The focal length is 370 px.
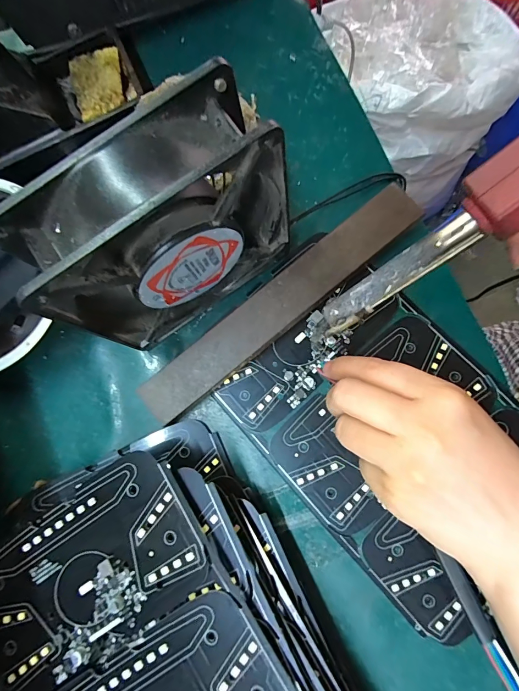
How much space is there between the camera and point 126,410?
0.816ft

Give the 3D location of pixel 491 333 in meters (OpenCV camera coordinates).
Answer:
(0.252, -0.013, 0.405)

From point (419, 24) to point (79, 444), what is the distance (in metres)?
0.753

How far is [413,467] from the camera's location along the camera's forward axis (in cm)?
16.3

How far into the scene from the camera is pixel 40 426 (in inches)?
9.97

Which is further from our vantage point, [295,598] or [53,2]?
[53,2]

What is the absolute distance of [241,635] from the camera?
0.586 feet

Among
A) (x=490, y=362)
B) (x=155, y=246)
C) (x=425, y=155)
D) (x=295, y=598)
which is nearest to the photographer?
(x=155, y=246)

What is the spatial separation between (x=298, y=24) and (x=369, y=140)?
0.107 meters

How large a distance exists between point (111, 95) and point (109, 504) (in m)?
0.261

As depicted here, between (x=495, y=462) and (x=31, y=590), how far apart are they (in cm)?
24.4

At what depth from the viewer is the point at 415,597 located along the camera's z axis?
216 mm

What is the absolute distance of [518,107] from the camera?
762 mm

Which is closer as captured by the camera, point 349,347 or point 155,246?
point 155,246

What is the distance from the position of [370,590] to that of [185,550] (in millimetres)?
115

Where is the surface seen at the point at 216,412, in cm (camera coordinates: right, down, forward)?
(-2.8, 4.5, 24.6)

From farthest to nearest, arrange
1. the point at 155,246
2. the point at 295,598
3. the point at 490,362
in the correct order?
the point at 490,362
the point at 295,598
the point at 155,246

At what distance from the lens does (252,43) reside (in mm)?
278

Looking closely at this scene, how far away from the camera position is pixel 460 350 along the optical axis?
9.15 inches

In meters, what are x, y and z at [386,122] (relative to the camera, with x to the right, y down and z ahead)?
(0.183, -0.324, 0.539)

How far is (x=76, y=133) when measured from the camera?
0.827 ft

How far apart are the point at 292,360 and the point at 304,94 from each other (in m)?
0.193
